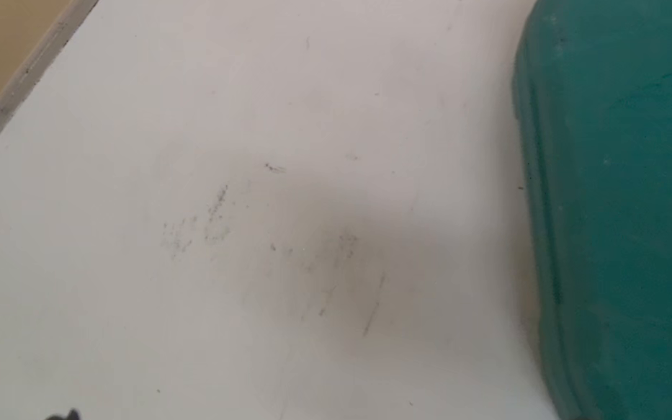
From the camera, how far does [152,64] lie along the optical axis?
0.935 feet

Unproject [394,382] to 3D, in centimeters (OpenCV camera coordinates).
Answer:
(2.5, 7.0, 22.0)

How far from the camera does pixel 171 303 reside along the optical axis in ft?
0.78

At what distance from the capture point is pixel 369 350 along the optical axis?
0.23 metres

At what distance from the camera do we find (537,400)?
8.43 inches

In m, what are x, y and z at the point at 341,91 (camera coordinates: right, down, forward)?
(0.002, -0.063, 0.269)

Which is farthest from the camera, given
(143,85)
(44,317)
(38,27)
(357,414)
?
(38,27)

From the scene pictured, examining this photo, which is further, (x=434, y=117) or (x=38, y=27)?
(x=38, y=27)

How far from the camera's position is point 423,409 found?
21.6 centimetres

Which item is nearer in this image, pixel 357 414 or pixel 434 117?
pixel 357 414

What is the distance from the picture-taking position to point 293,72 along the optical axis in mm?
276

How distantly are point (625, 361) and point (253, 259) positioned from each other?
6.21 inches

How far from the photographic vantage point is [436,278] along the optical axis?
0.23m

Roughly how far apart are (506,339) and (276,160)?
5.44 inches

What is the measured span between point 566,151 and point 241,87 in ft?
0.57

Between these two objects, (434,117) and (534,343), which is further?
(434,117)

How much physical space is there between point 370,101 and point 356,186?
0.05 metres

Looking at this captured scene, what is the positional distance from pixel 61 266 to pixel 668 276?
0.879ft

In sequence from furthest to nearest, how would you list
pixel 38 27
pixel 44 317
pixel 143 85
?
pixel 38 27 → pixel 143 85 → pixel 44 317

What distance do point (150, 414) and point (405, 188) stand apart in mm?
155

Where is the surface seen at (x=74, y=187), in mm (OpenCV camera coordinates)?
(-145, -12, 262)

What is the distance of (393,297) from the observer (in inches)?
9.13

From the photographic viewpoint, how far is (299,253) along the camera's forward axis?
0.24 metres
